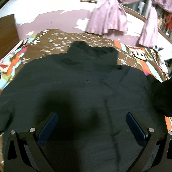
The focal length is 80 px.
The distance from the camera to the black jacket at (70, 90) is 21.5 centimeters.
The camera sees the surface at (101, 132) at a depth of 16.2 centimeters.
The distance from the surface at (55, 120) to the surface at (43, 35) is 73.0 centimeters.
Measured point to point, the black jacket at (70, 90) and the surface at (61, 61) are 12.7 centimeters apart.
The estimated depth of the surface at (39, 33) from the camera is 58.3 centimeters.
The z-distance from the camera to the surface at (43, 35) is 53.5 centimeters.
